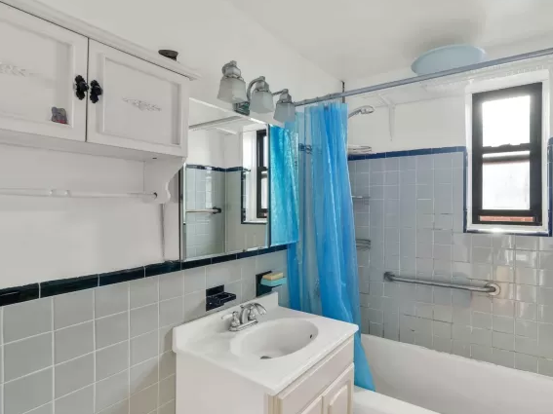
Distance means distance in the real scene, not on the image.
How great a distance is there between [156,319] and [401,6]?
1855 mm

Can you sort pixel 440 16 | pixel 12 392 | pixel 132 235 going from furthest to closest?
pixel 440 16 > pixel 132 235 > pixel 12 392

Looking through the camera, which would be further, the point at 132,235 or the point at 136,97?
the point at 132,235

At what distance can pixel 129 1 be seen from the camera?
1.17 metres

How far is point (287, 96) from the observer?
1605 mm

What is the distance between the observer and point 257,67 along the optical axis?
5.69 feet

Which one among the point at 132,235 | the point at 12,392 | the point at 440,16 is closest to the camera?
the point at 12,392

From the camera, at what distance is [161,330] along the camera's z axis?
125 cm

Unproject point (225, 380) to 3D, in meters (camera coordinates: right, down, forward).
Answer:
(-0.18, 0.63, 1.12)

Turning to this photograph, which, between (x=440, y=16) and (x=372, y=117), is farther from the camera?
(x=372, y=117)

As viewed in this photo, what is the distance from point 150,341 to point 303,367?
23.6 inches

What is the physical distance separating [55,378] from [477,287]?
7.08 feet

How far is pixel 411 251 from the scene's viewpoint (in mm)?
2141

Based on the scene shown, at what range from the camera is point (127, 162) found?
1.17 metres

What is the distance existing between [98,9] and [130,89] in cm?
38

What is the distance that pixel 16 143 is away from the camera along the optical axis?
2.96 ft

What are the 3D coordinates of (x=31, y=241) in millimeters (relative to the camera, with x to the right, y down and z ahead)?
(-721, 101, 950)

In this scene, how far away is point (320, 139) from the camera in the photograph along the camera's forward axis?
1740 mm

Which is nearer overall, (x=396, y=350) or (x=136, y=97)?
(x=136, y=97)

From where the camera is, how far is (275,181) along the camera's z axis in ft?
5.67

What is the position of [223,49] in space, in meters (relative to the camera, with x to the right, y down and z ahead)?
(-0.26, -0.79, 1.55)

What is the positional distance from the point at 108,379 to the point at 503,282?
7.04 feet

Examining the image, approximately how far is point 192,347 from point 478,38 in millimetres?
2275
